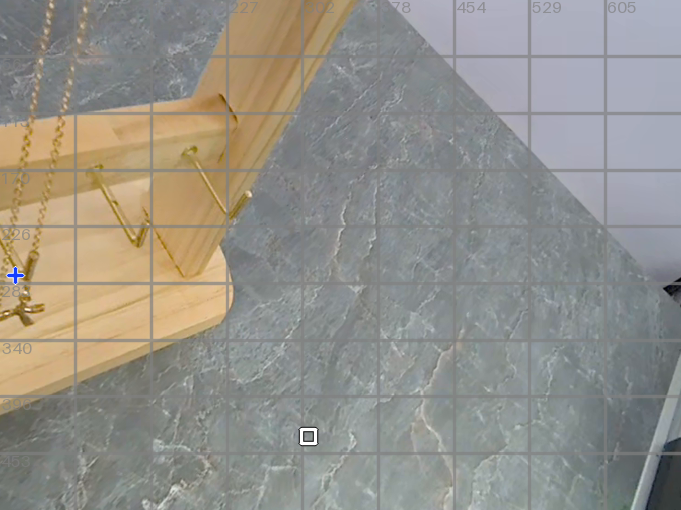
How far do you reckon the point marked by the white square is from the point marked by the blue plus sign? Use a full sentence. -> The distance from the point marked by the white square to the point marked by the blue plus sign is 150 mm.
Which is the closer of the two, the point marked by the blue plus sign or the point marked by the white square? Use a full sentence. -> Between the point marked by the white square and the point marked by the blue plus sign, the nearer to the camera turns out to be the point marked by the blue plus sign.
